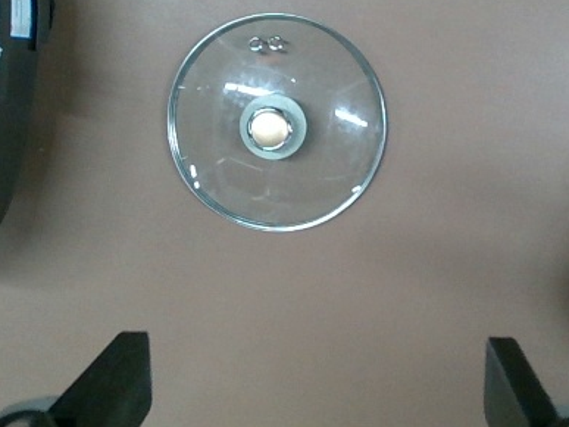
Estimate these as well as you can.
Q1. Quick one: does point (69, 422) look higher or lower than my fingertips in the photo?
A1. Lower.

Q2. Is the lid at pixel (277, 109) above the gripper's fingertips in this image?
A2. Yes.

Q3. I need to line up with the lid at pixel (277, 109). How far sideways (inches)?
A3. Left by 3 inches.

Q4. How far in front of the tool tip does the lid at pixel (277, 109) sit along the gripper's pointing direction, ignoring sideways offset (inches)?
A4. 17 inches.

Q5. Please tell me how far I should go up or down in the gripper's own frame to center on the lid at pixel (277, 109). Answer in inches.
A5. Up by 3 inches.

